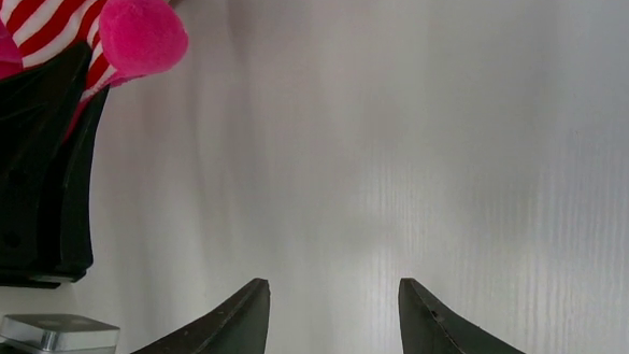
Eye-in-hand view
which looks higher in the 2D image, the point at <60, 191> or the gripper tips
the point at <60, 191>
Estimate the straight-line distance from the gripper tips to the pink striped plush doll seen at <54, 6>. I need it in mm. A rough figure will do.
213 mm
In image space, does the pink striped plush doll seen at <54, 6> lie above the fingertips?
yes
